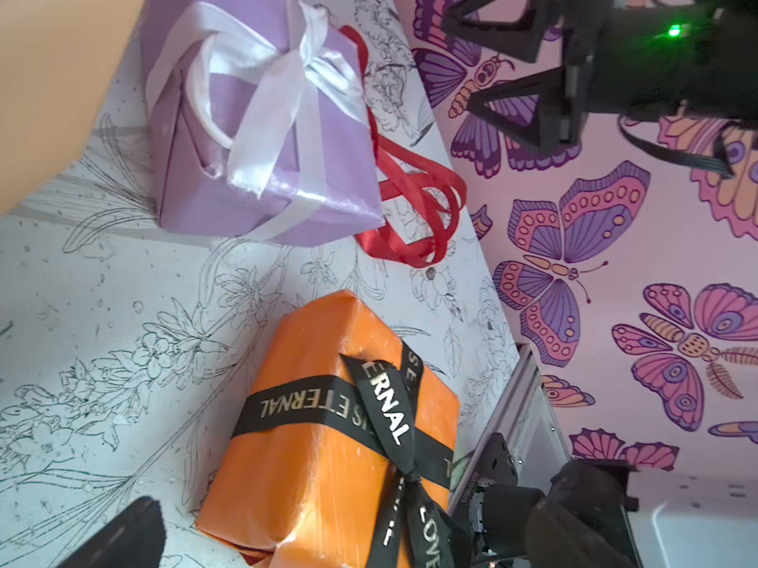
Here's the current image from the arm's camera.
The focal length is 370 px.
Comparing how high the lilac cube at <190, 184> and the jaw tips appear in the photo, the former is higher.
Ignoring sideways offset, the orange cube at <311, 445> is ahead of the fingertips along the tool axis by 7 centimeters.
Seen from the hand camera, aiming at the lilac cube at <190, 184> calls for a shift up.
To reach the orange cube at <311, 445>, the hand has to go left.
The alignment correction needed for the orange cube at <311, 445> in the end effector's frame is 2 centimeters left and 5 centimeters down.
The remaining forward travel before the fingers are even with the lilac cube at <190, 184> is 13 centimeters.
